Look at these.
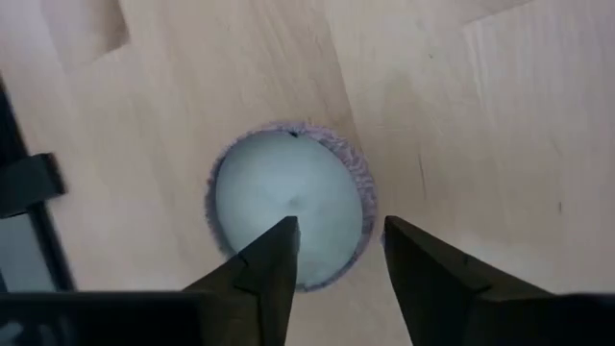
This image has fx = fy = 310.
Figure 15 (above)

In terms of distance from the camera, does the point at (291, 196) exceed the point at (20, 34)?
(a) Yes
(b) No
(b)
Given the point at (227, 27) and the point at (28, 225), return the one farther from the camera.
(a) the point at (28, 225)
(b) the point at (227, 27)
(a)
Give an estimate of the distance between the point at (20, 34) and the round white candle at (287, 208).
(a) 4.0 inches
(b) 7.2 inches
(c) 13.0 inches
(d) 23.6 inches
(b)
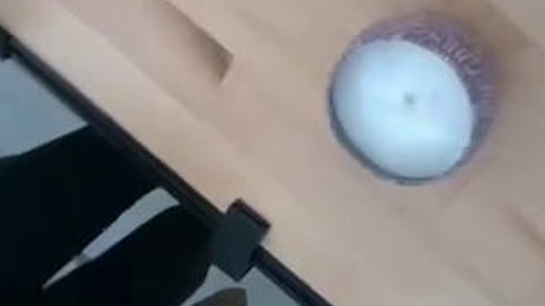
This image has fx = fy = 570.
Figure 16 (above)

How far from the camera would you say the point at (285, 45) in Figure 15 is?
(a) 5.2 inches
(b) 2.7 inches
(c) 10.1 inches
(a)
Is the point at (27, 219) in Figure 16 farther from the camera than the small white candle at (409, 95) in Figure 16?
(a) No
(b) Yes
(b)
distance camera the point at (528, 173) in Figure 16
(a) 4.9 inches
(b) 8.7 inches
(b)
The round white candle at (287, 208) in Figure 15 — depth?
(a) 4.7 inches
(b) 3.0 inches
(a)
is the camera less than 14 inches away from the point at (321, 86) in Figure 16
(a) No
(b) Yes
(b)
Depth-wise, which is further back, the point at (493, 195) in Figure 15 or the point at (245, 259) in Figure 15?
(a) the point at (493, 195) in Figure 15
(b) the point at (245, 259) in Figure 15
(a)
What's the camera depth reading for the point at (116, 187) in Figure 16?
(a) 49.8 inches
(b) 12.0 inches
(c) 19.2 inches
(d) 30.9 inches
(d)
